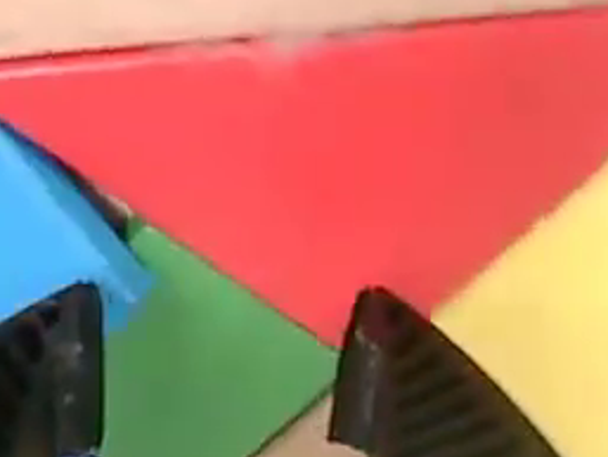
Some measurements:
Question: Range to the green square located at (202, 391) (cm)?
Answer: I'd estimate 16.1 centimetres.

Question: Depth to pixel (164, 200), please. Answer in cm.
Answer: 14.2 centimetres from the camera.

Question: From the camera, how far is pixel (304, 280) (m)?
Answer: It's about 0.152 metres away.

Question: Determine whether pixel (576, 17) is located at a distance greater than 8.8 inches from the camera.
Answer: No.

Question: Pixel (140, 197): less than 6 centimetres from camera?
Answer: No.

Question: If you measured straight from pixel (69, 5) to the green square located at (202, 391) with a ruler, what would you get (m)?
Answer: Estimated: 0.062 metres.

